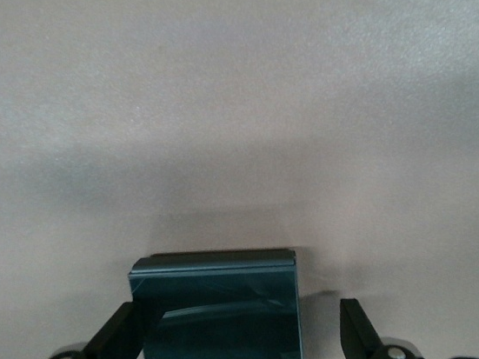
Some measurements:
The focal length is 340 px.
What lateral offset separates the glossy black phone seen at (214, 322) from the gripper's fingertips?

0.010 m left

